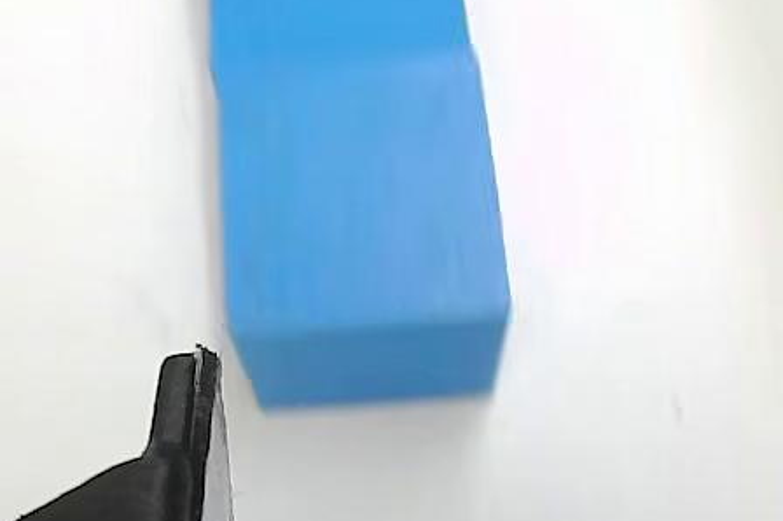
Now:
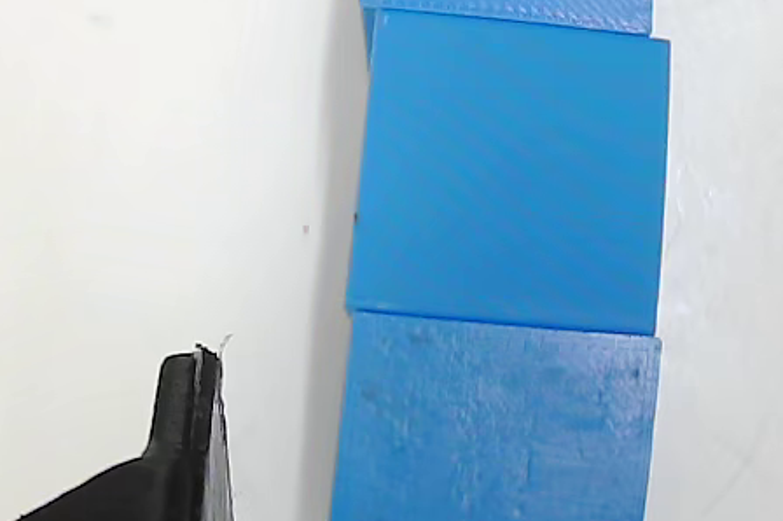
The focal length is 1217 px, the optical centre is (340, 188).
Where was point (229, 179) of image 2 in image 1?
[102, 68]
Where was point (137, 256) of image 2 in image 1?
[29, 138]
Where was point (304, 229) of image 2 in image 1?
[168, 94]
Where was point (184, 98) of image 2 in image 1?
[59, 17]
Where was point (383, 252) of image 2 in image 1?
[219, 5]
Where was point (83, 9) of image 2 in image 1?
out of view
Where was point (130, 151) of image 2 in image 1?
[18, 62]
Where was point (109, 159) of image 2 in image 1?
[1, 71]
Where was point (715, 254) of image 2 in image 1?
[526, 60]
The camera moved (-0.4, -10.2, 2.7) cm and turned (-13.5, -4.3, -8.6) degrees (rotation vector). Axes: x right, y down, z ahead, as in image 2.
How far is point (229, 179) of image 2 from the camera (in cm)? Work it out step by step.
Match in image 1: (102, 68)
Lens distortion: small
Corrected for the turn = (102, 68) rotated by (13.5, 4.3, 8.6) degrees = (229, -260)
Parallax in y = -260 - 179 = -439 px
Pixels from centre = -260 - 188 = -448 px
Depth = (focal length · move down - pixels from centre · move ahead) / parallax = (1217 · (-10.2) - (-448) · 2.7) / (-439) = (-12413.4 - (-1209.6)) / (-439) = -11203.8 / (-439) = 25.5 cm
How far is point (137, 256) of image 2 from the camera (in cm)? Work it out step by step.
Match in image 1: (29, 138)
Lens distortion: too large to triangulate
Estimated depth ≈ 25.0 cm
